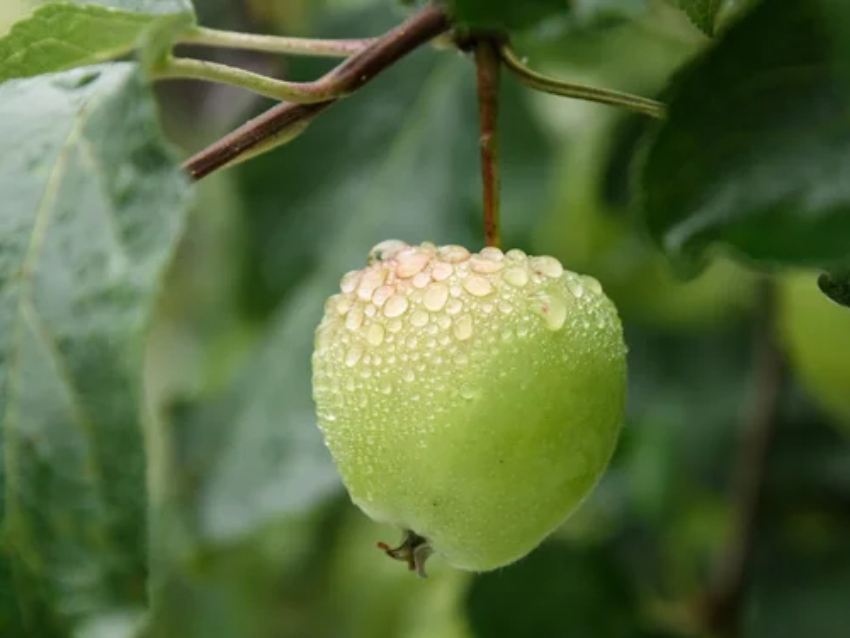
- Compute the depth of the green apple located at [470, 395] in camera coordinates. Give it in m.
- 0.250 meters
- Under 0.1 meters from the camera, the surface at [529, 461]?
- No
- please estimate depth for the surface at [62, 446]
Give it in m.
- 0.237 meters
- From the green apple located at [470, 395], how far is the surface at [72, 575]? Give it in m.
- 0.058 meters
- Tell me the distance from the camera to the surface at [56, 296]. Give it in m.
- 0.237 meters
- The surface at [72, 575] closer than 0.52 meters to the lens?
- Yes
